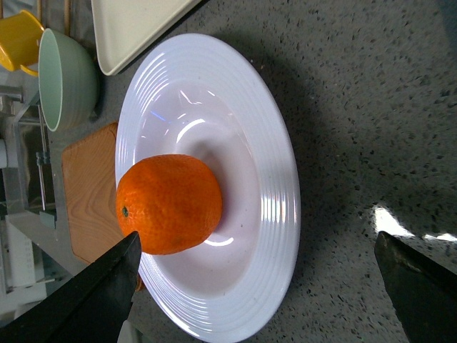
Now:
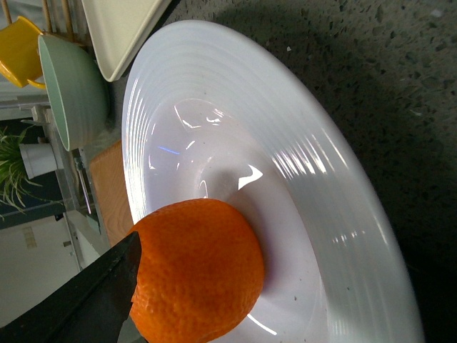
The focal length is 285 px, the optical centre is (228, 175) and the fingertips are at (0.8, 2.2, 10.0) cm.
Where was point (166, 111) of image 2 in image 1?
[166, 90]
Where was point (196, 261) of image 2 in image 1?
[179, 184]
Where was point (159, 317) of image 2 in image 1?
[151, 216]
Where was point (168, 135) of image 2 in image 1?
[164, 107]
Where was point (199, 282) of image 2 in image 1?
[180, 197]
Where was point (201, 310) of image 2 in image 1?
[180, 215]
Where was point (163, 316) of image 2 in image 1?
[154, 216]
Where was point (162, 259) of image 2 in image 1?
[158, 179]
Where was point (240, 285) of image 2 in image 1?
[206, 207]
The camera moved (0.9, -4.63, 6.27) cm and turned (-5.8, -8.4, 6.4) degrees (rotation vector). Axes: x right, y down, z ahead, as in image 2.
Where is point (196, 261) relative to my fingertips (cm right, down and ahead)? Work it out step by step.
Match in image 1: (179, 184)
Lens distortion: small
Without the rotation = (179, 184) rotated by (5.8, 8.4, -6.4) degrees = (221, 158)
Shift in y = 158 − 261 = -103 px
Pixels from centre = 158 − 175 = -17 px
Depth = (focal length × move down − pixels from centre × move ahead) / shift = (285 × (-4.63) − (-17) × 6.27) / (-103) = (-1319.55 − (-106.59)) / (-103) = -1212.96 / (-103) = 11.8 cm
Right of the camera = (x − centre x) × depth / focal length = (196 − 228) × 11.8 / 285 = -1.3 cm
Down from the camera = (y − centre y) × depth / focal length = (261 − 175) × 11.8 / 285 = 3.6 cm
Offset = (right, down, depth) − fingertips = (-1.3, 3.6, 11.8) − (0.8, 2.2, 10.0) = (-2.1, 1.4, 1.8) cm
Between the fingers? no
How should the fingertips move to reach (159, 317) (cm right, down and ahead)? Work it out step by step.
Match in image 1: (151, 216)
Lens distortion: small
Without the rotation = (151, 216) rotated by (5.8, 8.4, -6.4) degrees = (198, 192)
Shift in y = 192 − 317 = -125 px
Pixels from centre = 192 − 175 = 17 px
Depth = (focal length × move down − pixels from centre × move ahead) / shift = (285 × (-4.63) − 17 × 6.27) / (-125) = (-1319.55 − 106.59) / (-125) = -1426.14 / (-125) = 11.4 cm
Right of the camera = (x − centre x) × depth / focal length = (159 − 228) × 11.4 / 285 = -2.8 cm
Down from the camera = (y − centre y) × depth / focal length = (317 − 175) × 11.4 / 285 = 5.7 cm
Offset = (right, down, depth) − fingertips = (-2.8, 5.7, 11.4) − (0.8, 2.2, 10.0) = (-3.6, 3.5, 1.4) cm
Between the fingers? no
